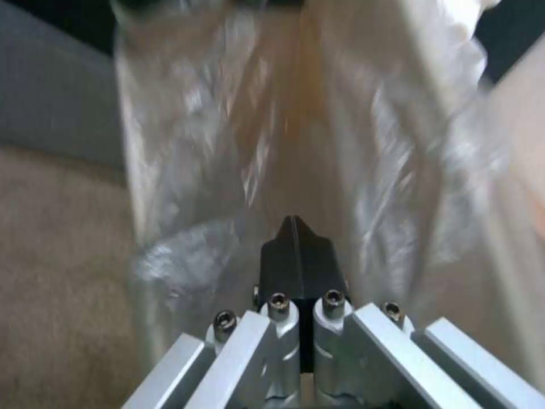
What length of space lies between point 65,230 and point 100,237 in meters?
0.053

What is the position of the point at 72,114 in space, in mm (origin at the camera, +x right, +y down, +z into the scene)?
(-351, -122, 480)

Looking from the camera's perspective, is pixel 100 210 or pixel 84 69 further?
pixel 100 210

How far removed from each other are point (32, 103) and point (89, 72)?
0.108 meters

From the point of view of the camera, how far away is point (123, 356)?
0.418m

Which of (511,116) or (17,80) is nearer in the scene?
(17,80)

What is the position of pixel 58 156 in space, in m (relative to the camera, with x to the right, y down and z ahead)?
(-0.408, -0.072, 0.521)

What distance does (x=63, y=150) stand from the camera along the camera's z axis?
515mm

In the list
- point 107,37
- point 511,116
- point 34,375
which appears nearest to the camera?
point 34,375

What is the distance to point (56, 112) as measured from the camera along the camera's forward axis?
0.472 m

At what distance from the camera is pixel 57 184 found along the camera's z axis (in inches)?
19.65

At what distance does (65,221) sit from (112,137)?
13.9cm

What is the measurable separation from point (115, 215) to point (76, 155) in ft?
0.376

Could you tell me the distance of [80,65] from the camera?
438 millimetres

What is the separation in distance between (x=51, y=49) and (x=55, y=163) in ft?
0.555

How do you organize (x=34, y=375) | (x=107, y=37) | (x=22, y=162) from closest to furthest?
(x=34, y=375) → (x=107, y=37) → (x=22, y=162)

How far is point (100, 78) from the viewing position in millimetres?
456

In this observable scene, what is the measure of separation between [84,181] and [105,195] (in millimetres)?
41

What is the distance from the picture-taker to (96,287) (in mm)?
450

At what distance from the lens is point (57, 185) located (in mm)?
498

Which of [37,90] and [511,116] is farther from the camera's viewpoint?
[511,116]

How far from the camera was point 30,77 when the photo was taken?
17.02 inches

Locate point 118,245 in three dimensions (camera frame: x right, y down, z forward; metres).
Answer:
(-0.283, 0.053, 0.504)
